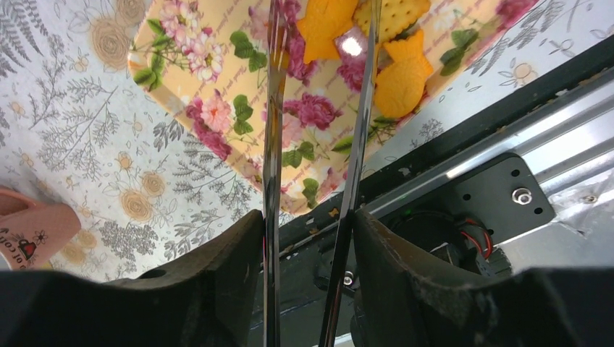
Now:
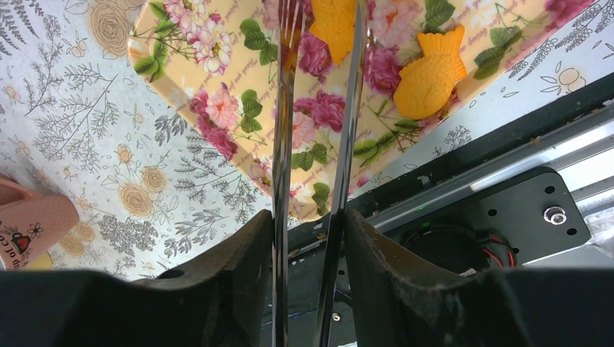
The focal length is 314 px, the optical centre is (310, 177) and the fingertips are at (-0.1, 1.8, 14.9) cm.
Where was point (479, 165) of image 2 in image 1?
[453, 155]
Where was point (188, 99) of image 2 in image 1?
[184, 106]
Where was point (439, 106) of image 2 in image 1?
[415, 104]
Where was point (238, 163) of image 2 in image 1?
[232, 163]
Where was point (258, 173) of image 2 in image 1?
[252, 172]
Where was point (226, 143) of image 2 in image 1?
[221, 145]
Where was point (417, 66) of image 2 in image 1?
[390, 68]
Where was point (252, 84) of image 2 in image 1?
[243, 89]
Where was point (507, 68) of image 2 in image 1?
[467, 65]
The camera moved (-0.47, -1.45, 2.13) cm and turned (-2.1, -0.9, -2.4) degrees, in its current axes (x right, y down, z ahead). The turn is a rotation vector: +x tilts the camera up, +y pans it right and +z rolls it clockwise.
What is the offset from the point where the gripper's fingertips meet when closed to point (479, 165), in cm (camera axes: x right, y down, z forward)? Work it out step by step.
Same point in image 1: (453, 155)
Lens distortion: small
With the camera's turn undone = (453, 155) rotated by (2.1, 0.9, 2.4) degrees = (460, 149)
Disparity in x = 460 - 479 = -19 px
Pixels from centre = 460 - 310 = 150 px
Depth = (focal length * move right - pixels from centre * move ahead) / disparity = (314 * (-0.47) - 150 * 2.13) / (-19) = (-147.58 - 319.5) / (-19) = -467.08 / (-19) = 24.6 cm
Right of the camera: about 13.4 cm
Down from the camera: about -0.9 cm
From the fingertips = (right, down, depth) - fingertips = (13.4, -0.9, 24.6) - (-0.1, 1.8, 14.9) = (13.5, -2.7, 9.7) cm
If I closed now, would that point be between the fingertips? no
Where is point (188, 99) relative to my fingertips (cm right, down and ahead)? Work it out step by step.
Same point in image 1: (184, 106)
Lens distortion: small
With the camera's turn undone = (184, 106) rotated by (2.1, 0.9, 2.4) degrees = (192, 89)
Disparity in y = 89 - 99 = -10 px
Pixels from centre = 89 - 177 = -88 px
Depth = (focal length * move down - pixels from centre * move ahead) / disparity = (314 * (-1.45) - (-88) * 2.13) / (-10) = (-455.3 - (-187.44)) / (-10) = -267.86 / (-10) = 26.8 cm
Right of the camera = (x - centre x) * depth / focal length = (188 - 310) * 26.8 / 314 = -10.4 cm
Down from the camera = (y - centre y) * depth / focal length = (99 - 177) * 26.8 / 314 = -6.7 cm
From the fingertips = (right, down, depth) - fingertips = (-10.4, -6.7, 26.8) - (-0.1, 1.8, 14.9) = (-10.3, -8.5, 11.9) cm
If I closed now, would that point be between the fingertips? no
